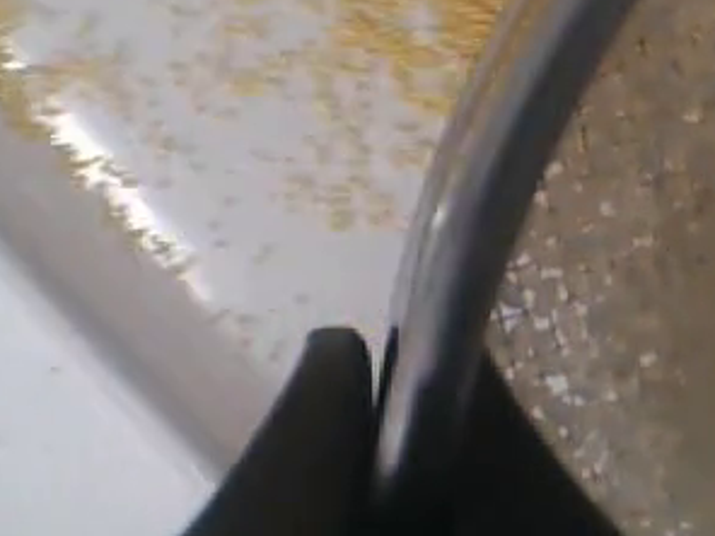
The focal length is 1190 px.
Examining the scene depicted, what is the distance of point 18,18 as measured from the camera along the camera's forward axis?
0.208 m

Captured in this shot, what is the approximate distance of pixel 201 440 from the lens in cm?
23.5

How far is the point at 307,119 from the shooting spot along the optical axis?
212mm

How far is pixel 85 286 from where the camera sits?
0.222 meters

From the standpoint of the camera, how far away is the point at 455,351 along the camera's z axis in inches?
3.92

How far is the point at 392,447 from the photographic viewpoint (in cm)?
9.7

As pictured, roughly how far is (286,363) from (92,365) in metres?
0.037

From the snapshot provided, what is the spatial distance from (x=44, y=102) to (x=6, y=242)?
26 mm

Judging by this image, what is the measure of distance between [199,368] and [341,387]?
12.9cm

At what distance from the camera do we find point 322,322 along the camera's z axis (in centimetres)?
22.6

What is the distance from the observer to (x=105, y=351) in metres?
0.232

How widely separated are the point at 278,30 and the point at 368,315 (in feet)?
0.184

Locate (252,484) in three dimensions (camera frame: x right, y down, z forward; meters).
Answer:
(-0.008, 0.015, 0.090)

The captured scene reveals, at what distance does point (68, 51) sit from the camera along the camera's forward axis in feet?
0.688

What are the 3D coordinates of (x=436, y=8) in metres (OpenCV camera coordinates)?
(0.014, -0.045, 0.205)

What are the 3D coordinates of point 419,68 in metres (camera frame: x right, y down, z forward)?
(0.011, -0.035, 0.209)

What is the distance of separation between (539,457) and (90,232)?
143 millimetres

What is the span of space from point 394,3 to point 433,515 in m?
0.128
